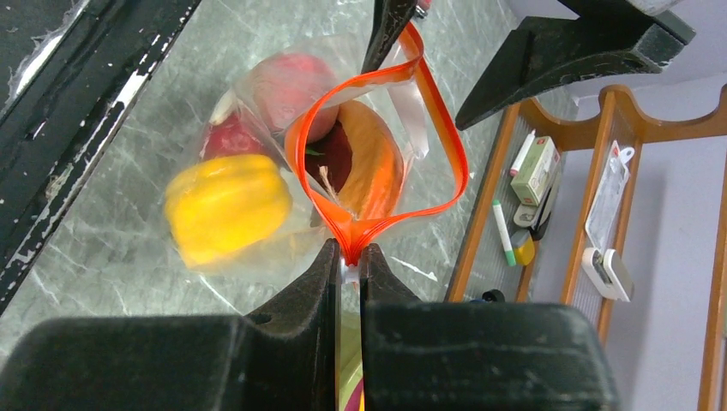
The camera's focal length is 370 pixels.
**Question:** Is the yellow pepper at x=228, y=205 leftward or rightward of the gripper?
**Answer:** left

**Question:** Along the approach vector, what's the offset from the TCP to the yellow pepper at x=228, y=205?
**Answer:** 0.086 m

